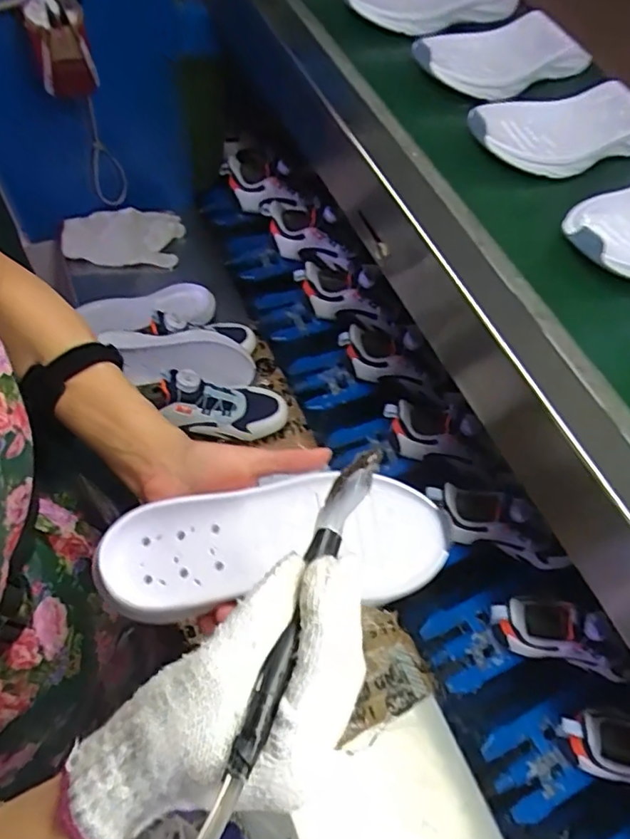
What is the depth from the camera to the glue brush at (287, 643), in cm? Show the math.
Opposite edges: (365, 452), (231, 778)
Real size across the line of sight: about 17.2 cm
Size in pixels = sqrt((365 - 231)^2 + (778 - 452)^2) = 352 px
Focal length: about 560 px
Distance = focal length * real size / size in pixels = 560 * 17.2 / 352 = 27.4 cm
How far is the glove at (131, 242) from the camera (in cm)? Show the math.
Opposite edges: (61, 231), (185, 235)
Real size across the line of sight: about 20.2 cm
Size in pixels = sqrt((185 - 61)^2 + (235 - 231)^2) = 124 px
Distance = focal length * real size / size in pixels = 560 * 20.2 / 124 = 91.2 cm
